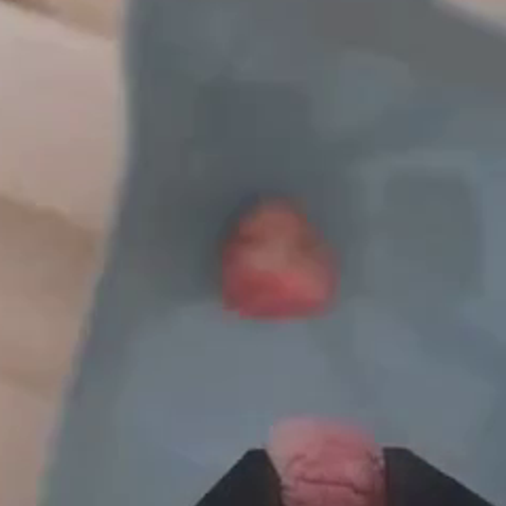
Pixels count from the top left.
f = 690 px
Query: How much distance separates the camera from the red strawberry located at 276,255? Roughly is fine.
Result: Roughly 162mm from the viewpoint.
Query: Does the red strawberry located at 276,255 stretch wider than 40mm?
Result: no
